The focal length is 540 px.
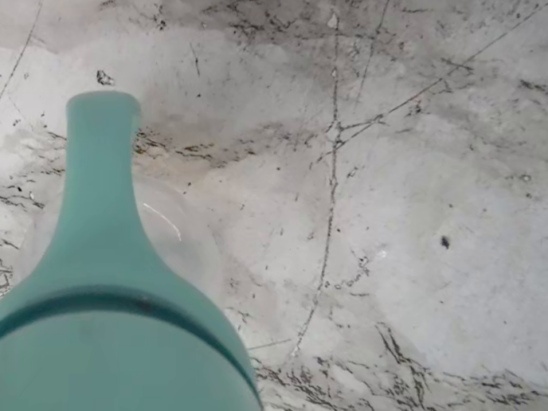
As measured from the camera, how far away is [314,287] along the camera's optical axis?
0.26 metres

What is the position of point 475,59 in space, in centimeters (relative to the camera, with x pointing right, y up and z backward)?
(7.6, 5.6, -25.4)

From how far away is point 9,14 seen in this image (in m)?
0.20

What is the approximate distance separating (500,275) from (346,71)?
0.11 meters

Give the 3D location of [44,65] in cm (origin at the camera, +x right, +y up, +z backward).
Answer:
(-9.5, 5.6, -20.9)

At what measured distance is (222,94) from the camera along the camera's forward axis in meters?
0.23

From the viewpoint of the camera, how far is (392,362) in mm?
271

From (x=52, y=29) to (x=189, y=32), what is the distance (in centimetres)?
5.7

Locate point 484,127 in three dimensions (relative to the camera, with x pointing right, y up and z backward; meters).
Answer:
(0.081, 0.030, -0.261)

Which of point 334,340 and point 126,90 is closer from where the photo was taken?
point 126,90

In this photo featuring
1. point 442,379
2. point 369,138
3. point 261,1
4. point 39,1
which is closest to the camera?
point 39,1

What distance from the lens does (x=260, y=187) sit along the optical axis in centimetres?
24.2

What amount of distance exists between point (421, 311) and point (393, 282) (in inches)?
0.72

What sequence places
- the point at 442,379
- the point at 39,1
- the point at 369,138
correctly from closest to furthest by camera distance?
the point at 39,1 < the point at 369,138 < the point at 442,379

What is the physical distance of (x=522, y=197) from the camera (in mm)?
271

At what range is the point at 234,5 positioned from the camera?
225mm

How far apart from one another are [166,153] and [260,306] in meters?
0.08

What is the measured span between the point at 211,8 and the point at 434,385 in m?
0.19

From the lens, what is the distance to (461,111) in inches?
10.12

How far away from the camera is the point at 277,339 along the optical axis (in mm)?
257

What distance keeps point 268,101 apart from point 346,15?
4.4 cm

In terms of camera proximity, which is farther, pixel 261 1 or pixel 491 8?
pixel 491 8

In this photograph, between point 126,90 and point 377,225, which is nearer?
point 126,90
